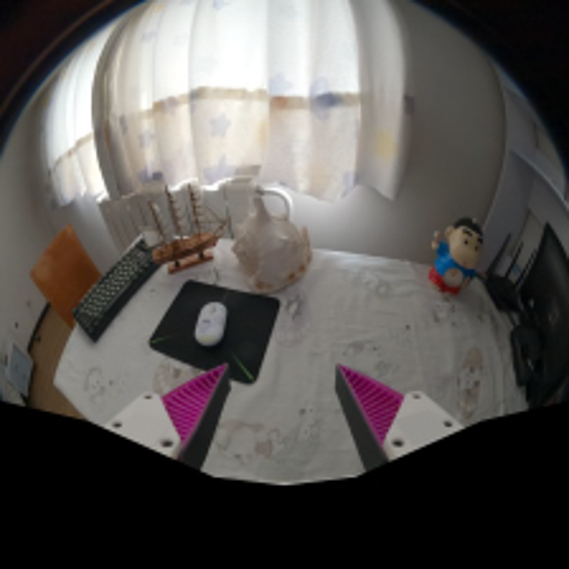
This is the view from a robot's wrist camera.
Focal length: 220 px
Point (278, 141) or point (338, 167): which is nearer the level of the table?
point (338, 167)
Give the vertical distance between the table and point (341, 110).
38.3 centimetres
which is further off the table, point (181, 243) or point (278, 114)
point (278, 114)
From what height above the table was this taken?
39.6 centimetres
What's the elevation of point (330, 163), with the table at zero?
22.3 centimetres
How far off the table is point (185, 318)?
0.0 centimetres
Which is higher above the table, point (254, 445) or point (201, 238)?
point (201, 238)
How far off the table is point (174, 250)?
7.3 centimetres
